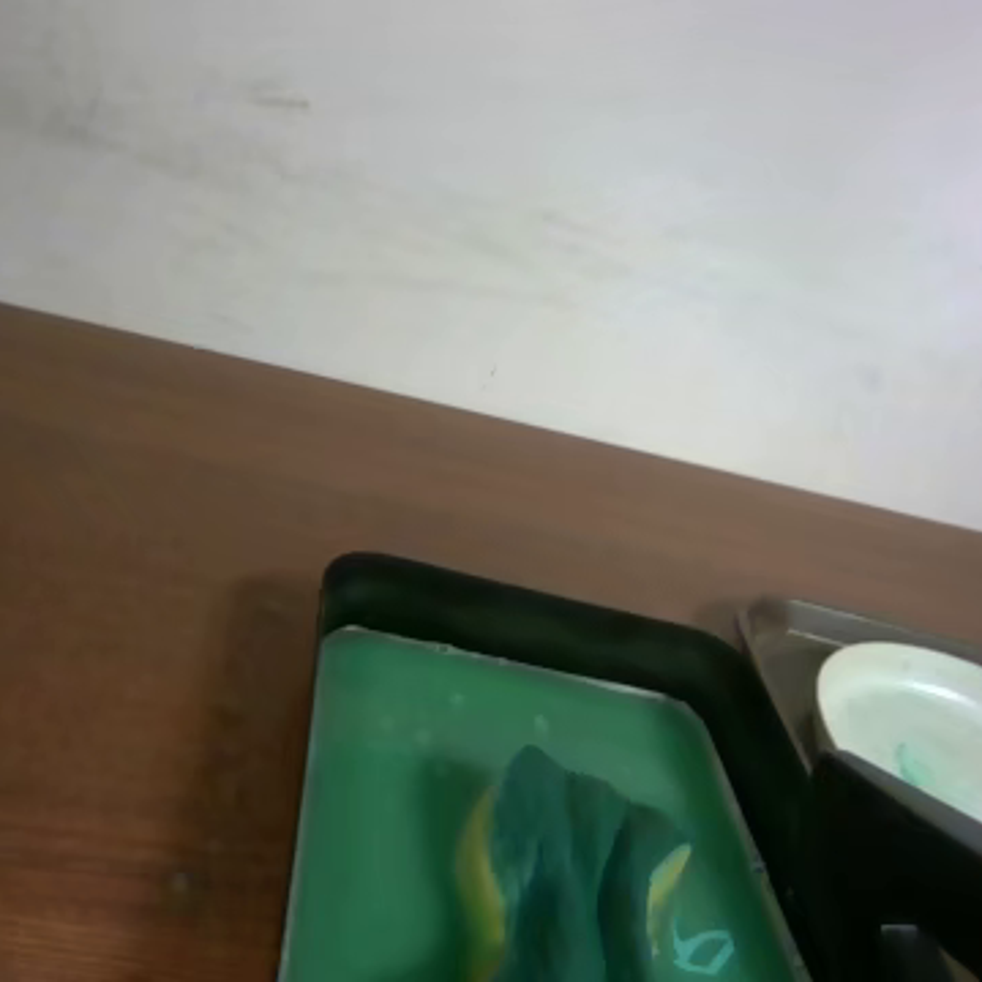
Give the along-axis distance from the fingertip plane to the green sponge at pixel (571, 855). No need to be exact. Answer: 13 centimeters ahead.
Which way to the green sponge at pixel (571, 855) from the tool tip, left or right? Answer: Pretty sure it's right.
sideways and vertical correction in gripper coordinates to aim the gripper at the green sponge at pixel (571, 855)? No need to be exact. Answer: Go 6 centimeters to the right and 15 centimeters down.
